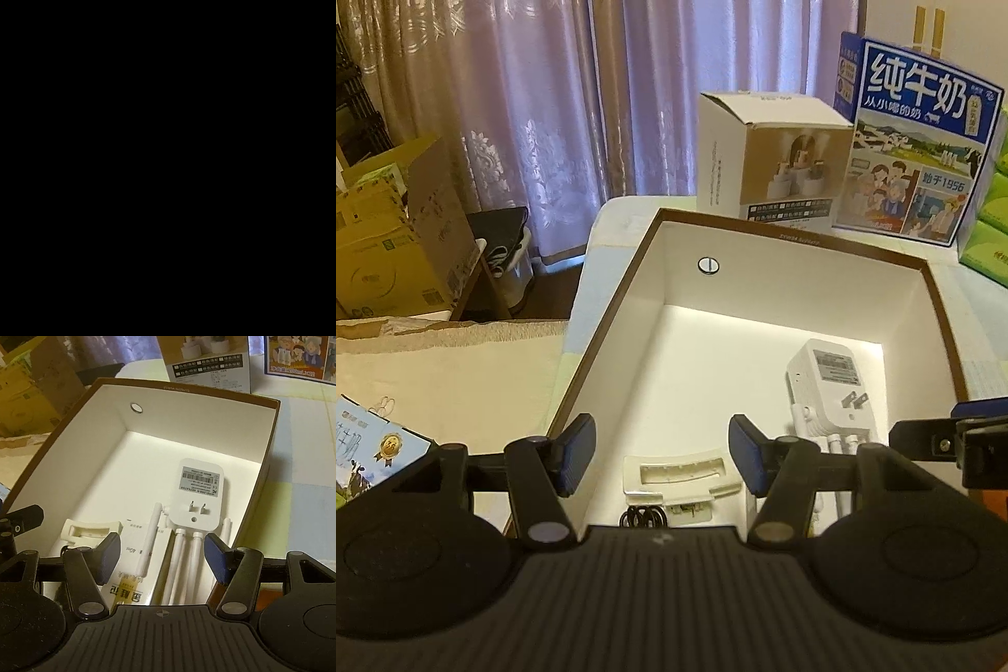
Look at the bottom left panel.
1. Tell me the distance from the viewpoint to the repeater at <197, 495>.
~27.2 cm.
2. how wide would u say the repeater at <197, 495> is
~5.6 cm.
